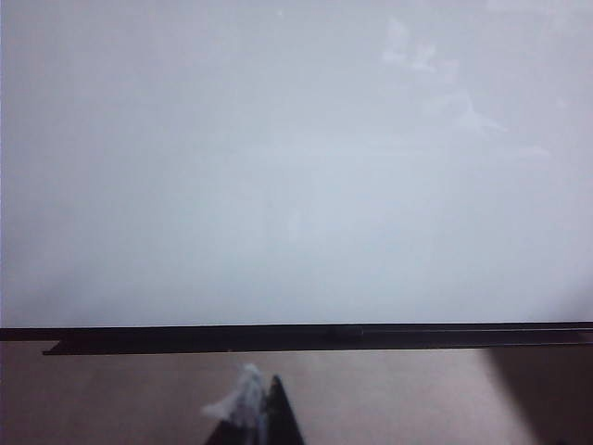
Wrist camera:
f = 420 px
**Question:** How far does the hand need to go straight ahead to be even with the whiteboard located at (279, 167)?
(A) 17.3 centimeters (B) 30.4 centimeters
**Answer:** B

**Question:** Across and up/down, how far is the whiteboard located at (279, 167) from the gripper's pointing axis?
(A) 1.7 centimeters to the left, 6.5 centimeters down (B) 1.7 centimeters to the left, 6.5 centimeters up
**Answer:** A

